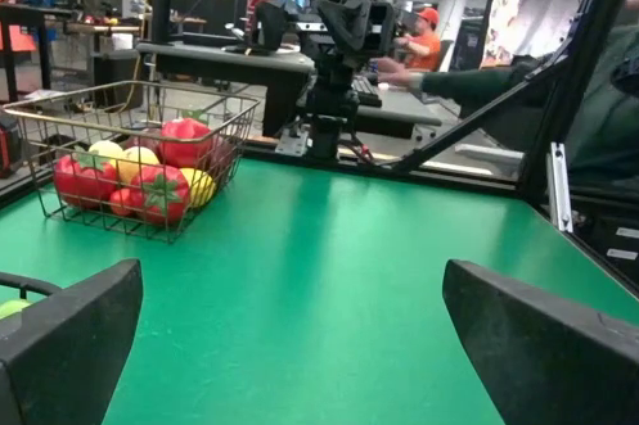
<question>Distance of the tomato at 161,195 from the lens? (Unit: cm)</question>
<answer>45.7 centimeters.</answer>
<question>How far would the fingers have to move in a straight line to touch the lemon at 201,182? (Unit: cm)</question>
<answer>42.2 centimeters, roughly.</answer>
<question>From the camera, how far is the wider basket at 135,198? (Unit: cm)</question>
<answer>46.4 centimeters from the camera.</answer>
